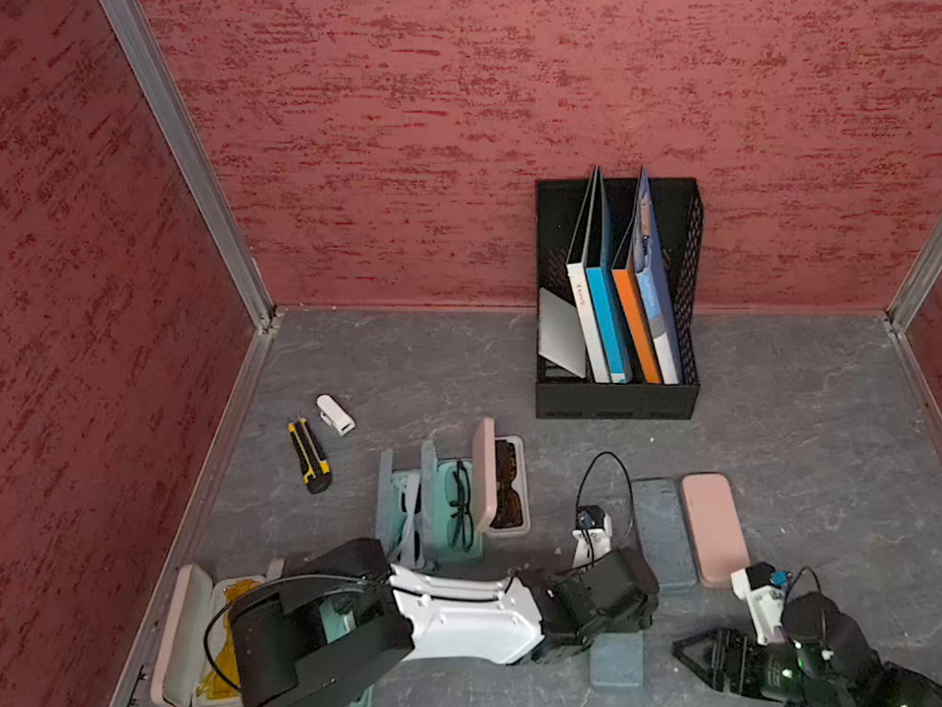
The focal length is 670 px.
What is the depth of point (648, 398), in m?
1.040
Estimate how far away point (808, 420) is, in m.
1.092
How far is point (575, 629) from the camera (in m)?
0.648
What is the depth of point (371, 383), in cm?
113.2
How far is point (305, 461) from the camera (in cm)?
101.4
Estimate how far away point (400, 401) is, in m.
1.104
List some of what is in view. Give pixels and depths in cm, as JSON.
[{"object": "black mesh file holder", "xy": [556, 397], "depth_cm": 104.1}, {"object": "blue folder", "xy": [664, 334], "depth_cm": 94.6}, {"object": "white grey book", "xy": [598, 363], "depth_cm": 100.0}, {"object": "small white cylinder", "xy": [330, 413], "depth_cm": 105.2}, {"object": "pink case dark sunglasses", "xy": [500, 481], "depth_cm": 99.2}, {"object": "teal book", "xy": [617, 340], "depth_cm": 96.3}]
